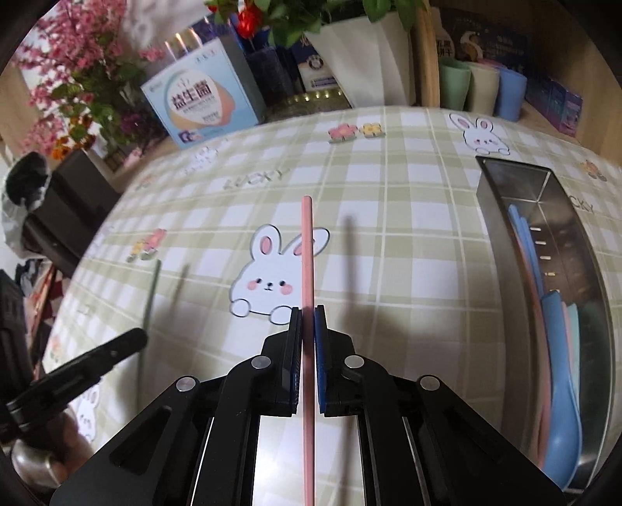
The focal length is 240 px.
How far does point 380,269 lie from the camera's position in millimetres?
171

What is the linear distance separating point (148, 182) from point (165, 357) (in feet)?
1.400

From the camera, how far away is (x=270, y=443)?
4.72 inches

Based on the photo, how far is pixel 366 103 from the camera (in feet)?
1.098

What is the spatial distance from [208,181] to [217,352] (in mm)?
258

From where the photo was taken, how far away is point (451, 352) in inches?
4.85

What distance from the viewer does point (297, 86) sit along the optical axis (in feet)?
1.713

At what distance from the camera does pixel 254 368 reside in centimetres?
7.4

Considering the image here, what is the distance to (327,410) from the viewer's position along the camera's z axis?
65mm

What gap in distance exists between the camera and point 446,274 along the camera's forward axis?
15.3cm

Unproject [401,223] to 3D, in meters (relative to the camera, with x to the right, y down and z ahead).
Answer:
(0.079, -0.029, 0.189)

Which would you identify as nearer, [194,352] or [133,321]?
[194,352]

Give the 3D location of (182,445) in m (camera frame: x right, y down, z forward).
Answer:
(-0.034, 0.050, 0.043)

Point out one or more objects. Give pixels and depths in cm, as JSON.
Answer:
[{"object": "steel tray", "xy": [501, 241], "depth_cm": 12.8}]

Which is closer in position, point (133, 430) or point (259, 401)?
point (133, 430)

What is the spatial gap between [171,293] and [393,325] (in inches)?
8.21

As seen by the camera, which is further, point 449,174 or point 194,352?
point 449,174

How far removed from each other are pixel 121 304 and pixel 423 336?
0.324 metres
